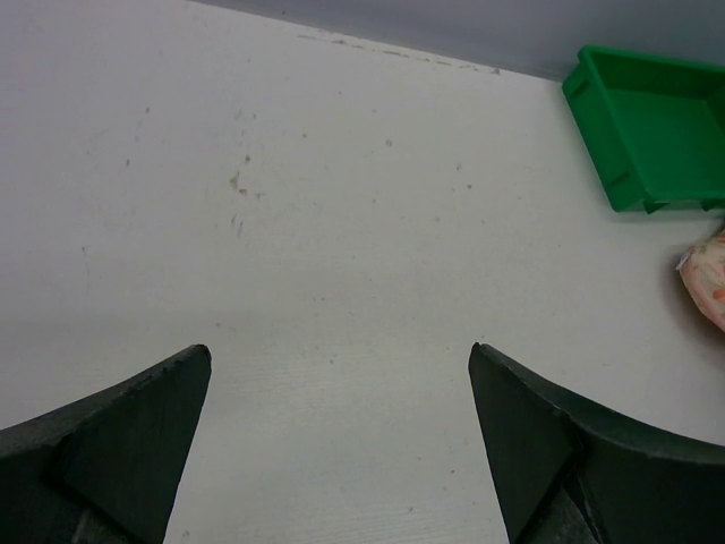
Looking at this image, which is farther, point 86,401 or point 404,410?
point 404,410

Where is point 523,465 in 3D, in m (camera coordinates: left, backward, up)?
(-0.035, -0.101, -0.044)

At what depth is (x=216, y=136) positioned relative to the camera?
0.433m

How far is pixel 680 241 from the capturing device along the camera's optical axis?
62.1cm

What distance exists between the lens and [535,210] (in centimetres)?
54.4

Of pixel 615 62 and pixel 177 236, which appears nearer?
pixel 177 236

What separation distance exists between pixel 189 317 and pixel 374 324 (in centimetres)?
16.2

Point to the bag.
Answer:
(710, 279)

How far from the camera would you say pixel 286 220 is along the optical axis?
0.424 metres

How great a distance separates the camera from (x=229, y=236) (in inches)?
15.72

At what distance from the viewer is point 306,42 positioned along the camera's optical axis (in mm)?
519

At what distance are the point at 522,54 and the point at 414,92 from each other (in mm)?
215

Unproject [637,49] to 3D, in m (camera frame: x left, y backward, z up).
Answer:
(-0.414, -0.676, 0.350)

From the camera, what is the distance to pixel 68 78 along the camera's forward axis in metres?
0.404

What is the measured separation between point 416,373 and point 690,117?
0.712 meters

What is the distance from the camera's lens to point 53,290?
336 mm

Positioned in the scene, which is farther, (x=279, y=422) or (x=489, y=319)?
(x=489, y=319)

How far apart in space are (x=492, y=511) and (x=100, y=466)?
384 mm
